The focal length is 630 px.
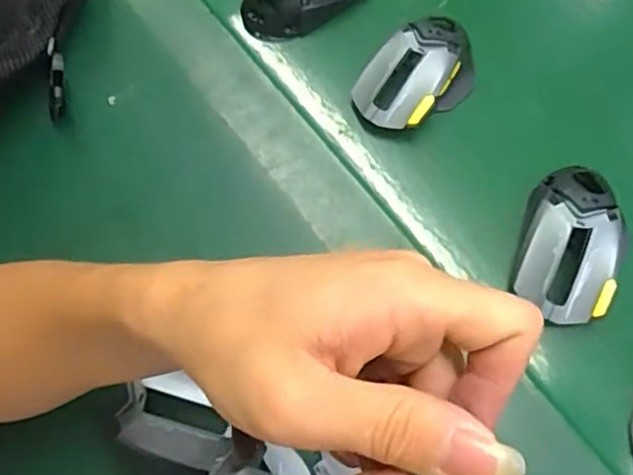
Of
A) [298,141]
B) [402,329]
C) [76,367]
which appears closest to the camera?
[402,329]

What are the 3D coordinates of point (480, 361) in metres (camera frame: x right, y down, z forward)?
(0.050, 0.036, 0.196)

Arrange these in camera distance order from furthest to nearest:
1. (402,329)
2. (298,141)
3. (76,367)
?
(298,141) → (76,367) → (402,329)

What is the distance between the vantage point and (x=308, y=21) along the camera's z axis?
1.639 feet

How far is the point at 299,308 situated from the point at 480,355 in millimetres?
56

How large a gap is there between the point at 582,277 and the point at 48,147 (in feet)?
1.274

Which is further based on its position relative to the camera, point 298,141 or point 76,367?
point 298,141

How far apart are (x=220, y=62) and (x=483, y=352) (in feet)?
1.187

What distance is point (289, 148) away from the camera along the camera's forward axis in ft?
1.547

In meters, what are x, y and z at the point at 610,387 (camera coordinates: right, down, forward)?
(0.196, 0.096, 0.435)

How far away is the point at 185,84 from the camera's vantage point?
0.484m

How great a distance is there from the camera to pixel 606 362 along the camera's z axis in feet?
1.444

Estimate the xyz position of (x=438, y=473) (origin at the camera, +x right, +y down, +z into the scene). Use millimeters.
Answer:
(34, 64, 189)

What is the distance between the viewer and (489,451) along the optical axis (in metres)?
0.183

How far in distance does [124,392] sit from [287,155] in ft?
0.626

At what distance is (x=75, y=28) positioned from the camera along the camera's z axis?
0.480 m

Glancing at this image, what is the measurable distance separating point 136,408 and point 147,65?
251 mm

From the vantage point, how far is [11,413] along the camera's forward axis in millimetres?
359

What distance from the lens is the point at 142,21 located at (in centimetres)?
50.0

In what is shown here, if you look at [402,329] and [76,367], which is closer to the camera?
[402,329]

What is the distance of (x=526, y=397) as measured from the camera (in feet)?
1.415

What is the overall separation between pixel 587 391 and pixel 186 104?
349 mm
